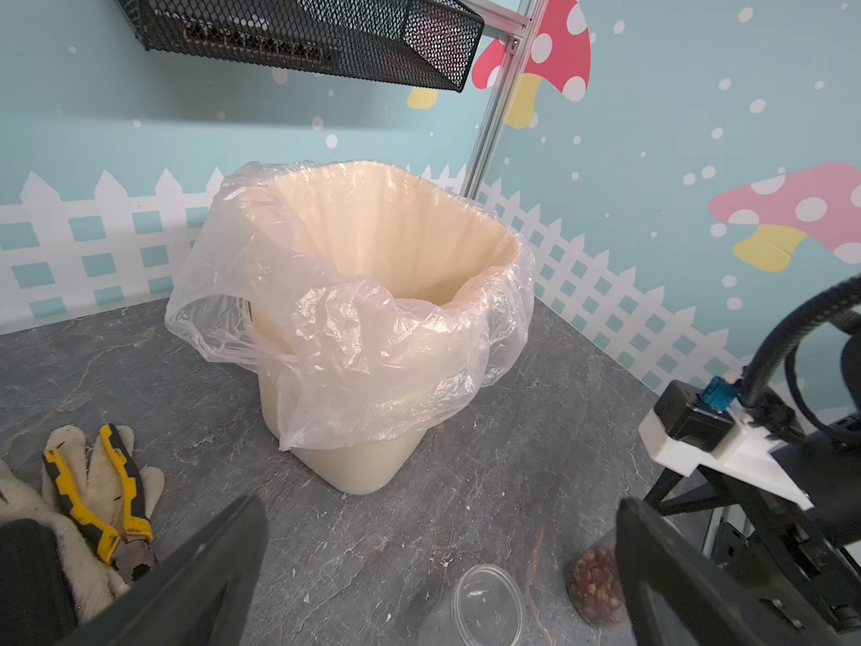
Q1. if the hand moves 20 centimeters straight ahead, does it still fall short of the pliers
a) No
b) Yes
A1. a)

Q2. Is the pliers left or right of the gripper, and by how much?
a) 25.2 centimeters to the right
b) 25.2 centimeters to the left
A2. b)

